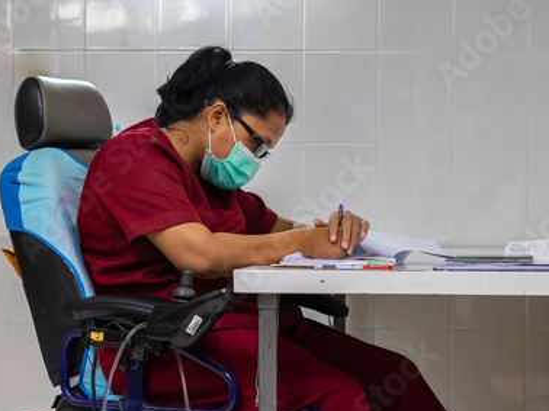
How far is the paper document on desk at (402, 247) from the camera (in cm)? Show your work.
Endpoints: (361, 243), (444, 256)
True size: about 17.1 cm
Size in the image = sqrt((444 - 361)^2 + (256 - 243)^2) = 84 px
Focal length: about 780 px
Distance = focal length * true size / size in the image = 780 * 17.1 / 84 = 158.8 cm
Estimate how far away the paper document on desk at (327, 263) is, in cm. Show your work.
Endpoints: (282, 259), (395, 265)
True size: about 18.7 cm
Size in the image = sqrt((395 - 282)^2 + (265 - 259)^2) = 113 px
Distance = focal length * true size / size in the image = 780 * 18.7 / 113 = 129.1 cm
